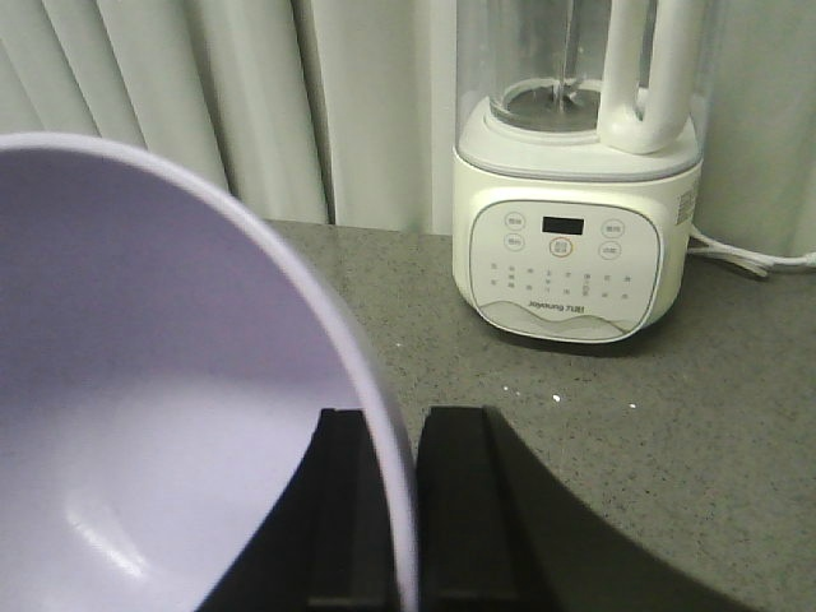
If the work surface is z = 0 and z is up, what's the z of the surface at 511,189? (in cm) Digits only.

15.7

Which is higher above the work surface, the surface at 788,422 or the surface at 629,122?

surface at 629,122

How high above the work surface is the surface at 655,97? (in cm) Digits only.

21.9

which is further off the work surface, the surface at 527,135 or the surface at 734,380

surface at 527,135

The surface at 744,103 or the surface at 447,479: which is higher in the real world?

surface at 447,479

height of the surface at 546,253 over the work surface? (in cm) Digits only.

10.6

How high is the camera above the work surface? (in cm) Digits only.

37.9

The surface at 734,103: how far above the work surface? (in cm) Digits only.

16.1

